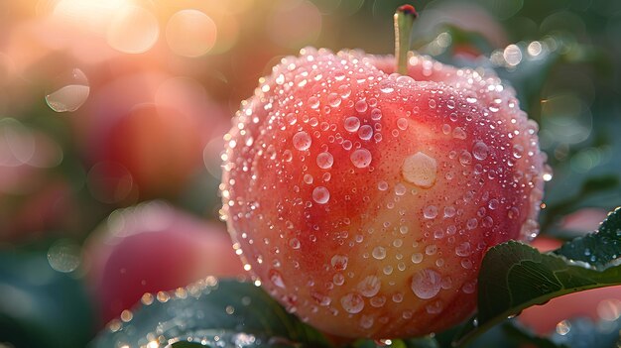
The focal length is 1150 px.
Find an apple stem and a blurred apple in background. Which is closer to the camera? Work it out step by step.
Apple stem: at (403, 35), depth ≈ 28.7 cm
Blurred apple in background: at (154, 255), depth ≈ 40.6 cm
Depths: 28.7 < 40.6
Answer: apple stem
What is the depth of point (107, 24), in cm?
56.4
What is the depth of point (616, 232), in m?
0.275
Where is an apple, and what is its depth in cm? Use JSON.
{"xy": [379, 188], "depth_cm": 26.8}
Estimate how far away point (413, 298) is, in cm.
27.5
